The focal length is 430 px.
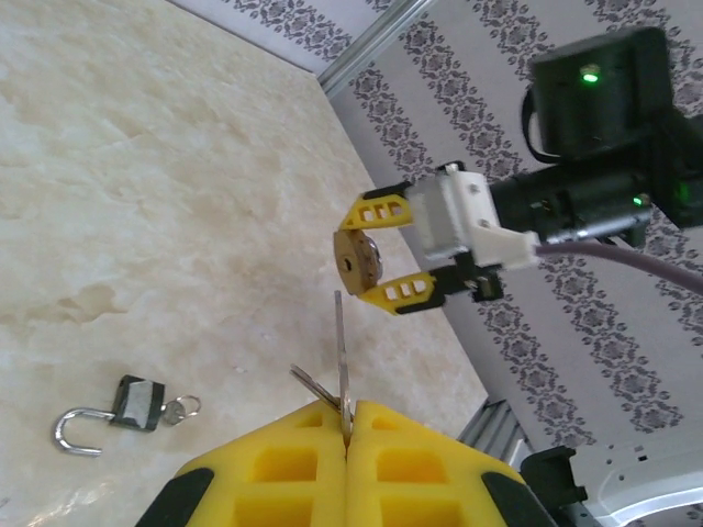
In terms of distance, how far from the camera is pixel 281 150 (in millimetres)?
620

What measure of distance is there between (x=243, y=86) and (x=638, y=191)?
0.537m

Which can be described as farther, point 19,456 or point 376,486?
point 19,456

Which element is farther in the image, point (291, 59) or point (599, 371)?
point (291, 59)

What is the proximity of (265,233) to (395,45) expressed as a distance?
56.6 centimetres

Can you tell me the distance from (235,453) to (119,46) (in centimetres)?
52.7

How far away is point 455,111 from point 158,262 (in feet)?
2.088

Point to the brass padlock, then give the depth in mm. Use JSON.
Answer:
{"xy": [358, 260], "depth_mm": 311}

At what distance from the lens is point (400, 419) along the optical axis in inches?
3.25

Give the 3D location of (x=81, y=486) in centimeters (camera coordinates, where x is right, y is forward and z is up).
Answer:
(-15.1, 24.5, -12.6)

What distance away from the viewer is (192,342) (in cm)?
35.0

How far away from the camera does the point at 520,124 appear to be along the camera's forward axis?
746mm

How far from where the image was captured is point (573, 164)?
0.908ft

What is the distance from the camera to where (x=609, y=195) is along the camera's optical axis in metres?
0.269

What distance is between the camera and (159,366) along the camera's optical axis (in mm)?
318

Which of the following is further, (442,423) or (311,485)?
(442,423)

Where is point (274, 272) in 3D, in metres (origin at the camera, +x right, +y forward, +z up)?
(-0.076, 0.472, -0.006)

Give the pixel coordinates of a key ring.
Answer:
(182, 410)

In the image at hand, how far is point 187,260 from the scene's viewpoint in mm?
388
